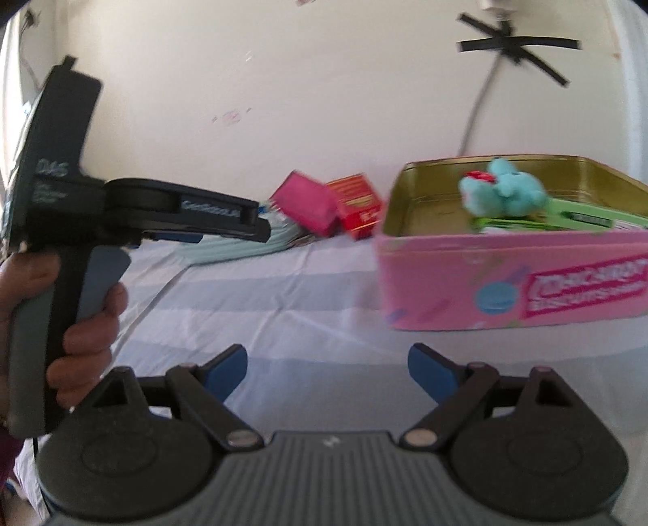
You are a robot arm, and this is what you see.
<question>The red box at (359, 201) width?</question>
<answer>approx. 2.3 inches</answer>
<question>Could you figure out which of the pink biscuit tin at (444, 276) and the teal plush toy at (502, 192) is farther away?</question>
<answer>the teal plush toy</answer>
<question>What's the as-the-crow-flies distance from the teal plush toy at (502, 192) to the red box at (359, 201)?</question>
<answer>approx. 7.0 inches</answer>
